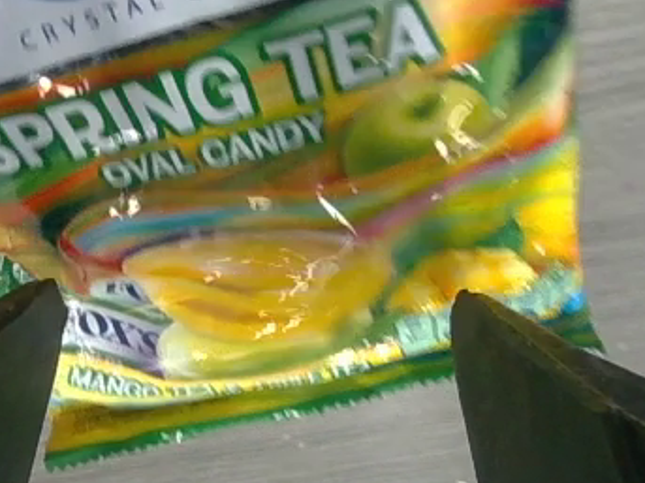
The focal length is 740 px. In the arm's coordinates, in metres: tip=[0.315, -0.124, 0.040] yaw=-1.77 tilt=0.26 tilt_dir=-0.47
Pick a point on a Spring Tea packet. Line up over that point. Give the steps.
Spring Tea packet: pixel (198, 36)
Where the gripper would land: (252, 297)
Gap right in the image ~ -0.008 m
Gap up in the image ~ 0.062 m
Image right, in the arm's axes = (cos(yaw), sin(yaw)) = (cos(-1.77), sin(-1.77)) = (-0.198, -0.980)
Image up, in the arm's axes = (-sin(yaw), cos(yaw)) = (0.980, -0.198)
Move = gap right * image right + gap up * image up = -0.008 * (-0.198, -0.980) + 0.062 * (0.980, -0.198) = (0.062, -0.004) m
New position = tip + move = (0.315, -0.124) + (0.062, -0.004) = (0.377, -0.128) m
Distance to move = sqrt(0.062**2 + (-0.004)**2) = 0.062 m
Lined up before the move (within 0.02 m)? 0.062 >= 0.02, so no
